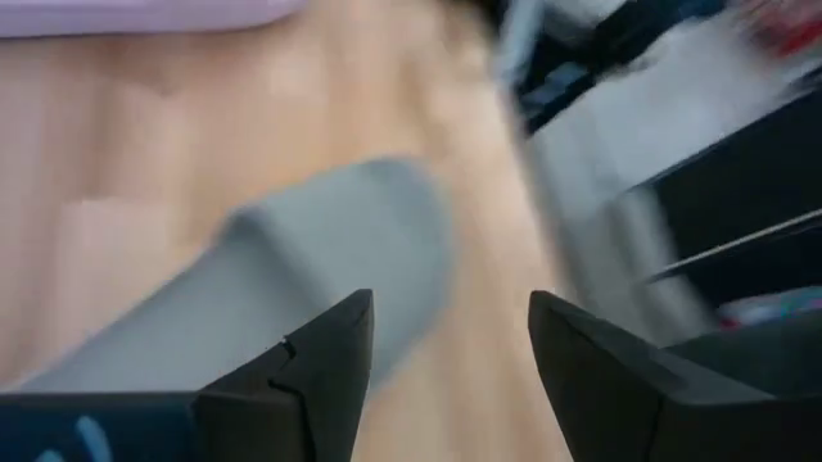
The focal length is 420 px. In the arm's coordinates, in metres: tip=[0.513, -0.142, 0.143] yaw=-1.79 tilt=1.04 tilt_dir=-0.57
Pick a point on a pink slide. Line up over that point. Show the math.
Pink slide: at (53, 23)
Spot straight below the gripper: (305, 400)
Offset right in the picture ≈ -0.159 m
Offset up in the picture ≈ 0.155 m
Picture right, in the arm's axes = (cos(yaw), sin(yaw)) = (cos(-1.79), sin(-1.79)) = (-0.217, -0.976)
Picture up, in the arm's axes = (-sin(yaw), cos(yaw)) = (0.976, -0.217)
Move = offset right * picture right + offset up * picture up = -0.159 * (-0.217, -0.976) + 0.155 * (0.976, -0.217) = (0.186, 0.122) m
New position = tip + move = (0.513, -0.142) + (0.186, 0.122) = (0.699, -0.020) m
Distance to move = sqrt(0.186^2 + 0.122^2) = 0.222 m
Already lined up (within 0.02 m)? 0.222 >= 0.02, so no
